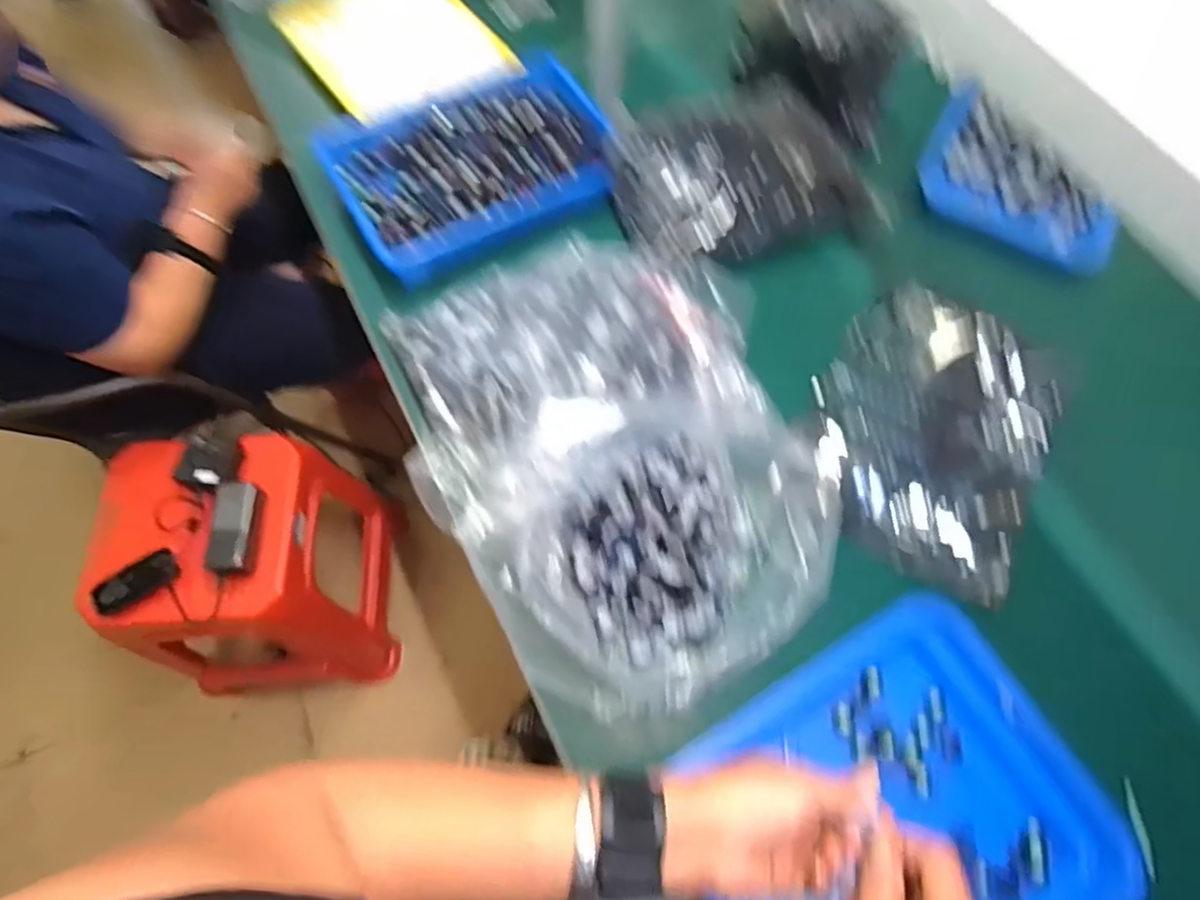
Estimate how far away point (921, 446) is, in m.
0.710
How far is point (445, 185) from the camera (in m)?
0.825
